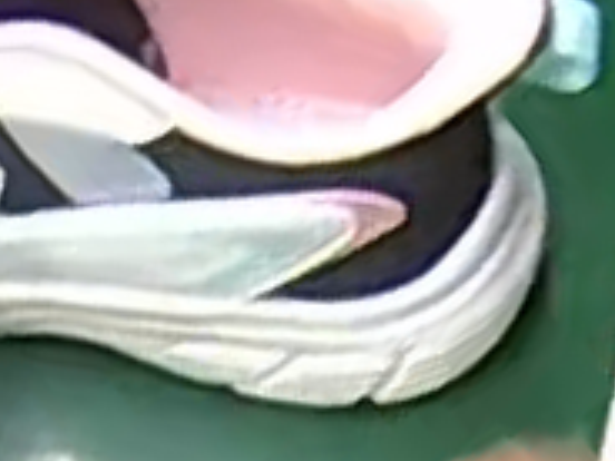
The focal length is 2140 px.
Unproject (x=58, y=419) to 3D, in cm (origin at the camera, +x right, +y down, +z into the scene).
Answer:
(-5.8, 4.4, 49.9)

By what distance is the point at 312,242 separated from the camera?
17.85 inches

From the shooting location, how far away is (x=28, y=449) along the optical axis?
0.50 meters

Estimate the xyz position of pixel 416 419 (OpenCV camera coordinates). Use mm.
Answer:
(25, 44, 501)

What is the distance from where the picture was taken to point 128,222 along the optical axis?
0.46 meters

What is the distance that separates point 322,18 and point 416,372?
84 millimetres

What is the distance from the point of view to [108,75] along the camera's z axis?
1.418 ft

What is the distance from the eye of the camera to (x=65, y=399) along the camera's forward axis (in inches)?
19.69

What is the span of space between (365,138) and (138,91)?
0.155ft

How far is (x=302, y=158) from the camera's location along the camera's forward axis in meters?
0.44

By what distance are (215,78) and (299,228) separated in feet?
0.24

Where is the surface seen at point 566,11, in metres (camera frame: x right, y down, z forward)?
(0.053, -0.045, 0.444)

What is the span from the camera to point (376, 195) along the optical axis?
0.45 meters

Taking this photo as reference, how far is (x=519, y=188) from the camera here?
1.623 feet

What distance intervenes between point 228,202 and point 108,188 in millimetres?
26

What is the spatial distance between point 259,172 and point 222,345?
5.6cm

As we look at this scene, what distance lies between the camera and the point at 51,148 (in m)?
0.45
